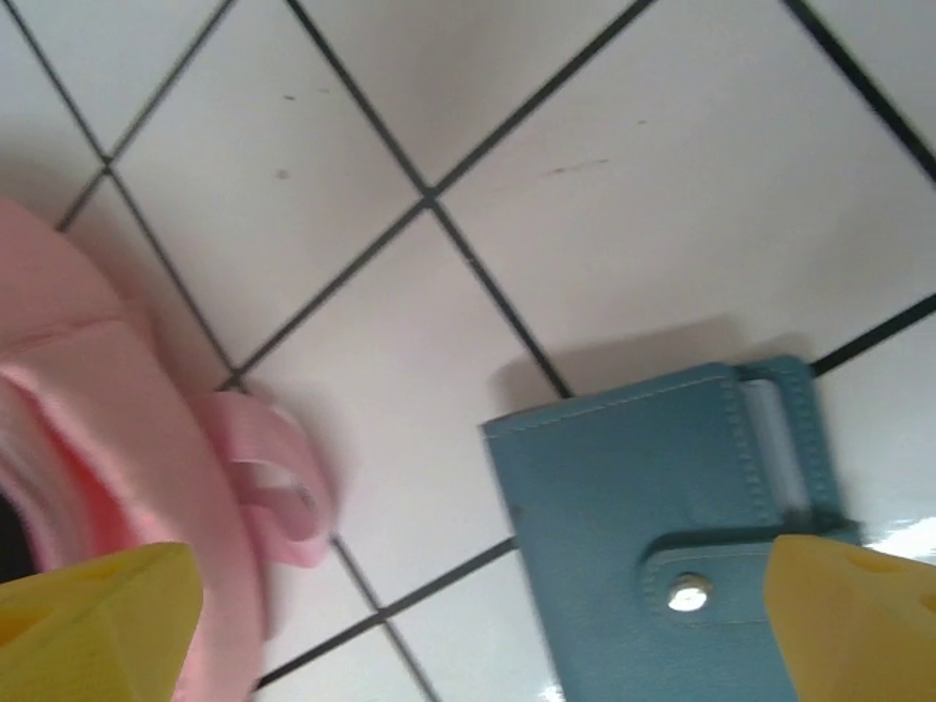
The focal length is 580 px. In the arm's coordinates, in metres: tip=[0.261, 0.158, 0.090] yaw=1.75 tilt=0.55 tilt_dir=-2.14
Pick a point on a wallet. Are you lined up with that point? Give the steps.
Wallet: at (645, 496)
Where the gripper would land: (576, 468)
Offset right in the picture ≈ 0.016 m
Offset up in the picture ≈ -0.006 m
Picture right, in the arm's axes = (cos(yaw), sin(yaw)) = (cos(1.75), sin(1.75)) = (-0.178, 0.984)
Picture up, in the arm's axes = (-sin(yaw), cos(yaw)) = (-0.984, -0.178)
Move = offset right * picture right + offset up * picture up = 0.016 * (-0.178, 0.984) + (-0.006) * (-0.984, -0.178) = (0.003, 0.017) m
Goal = tip + move = (0.261, 0.158) + (0.003, 0.017) = (0.264, 0.175) m
Length of the move = sqrt(0.003^2 + 0.017^2) = 0.017 m
Lined up (within 0.02 m)? 0.017 < 0.02, so yes
